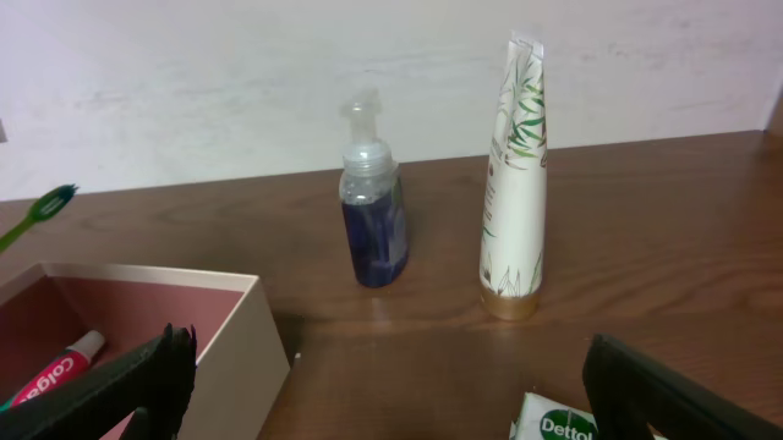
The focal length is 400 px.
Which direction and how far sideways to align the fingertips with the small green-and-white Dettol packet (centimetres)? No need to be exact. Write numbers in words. Nine centimetres to the right
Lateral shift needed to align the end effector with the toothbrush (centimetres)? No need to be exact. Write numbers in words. Twenty-two centimetres to the left
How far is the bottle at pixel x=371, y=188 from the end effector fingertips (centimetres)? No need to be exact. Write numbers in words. Twenty-four centimetres
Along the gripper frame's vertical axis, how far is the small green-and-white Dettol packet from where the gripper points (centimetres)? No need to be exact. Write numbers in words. Twelve centimetres down
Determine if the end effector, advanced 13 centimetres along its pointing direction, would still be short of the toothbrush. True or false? True
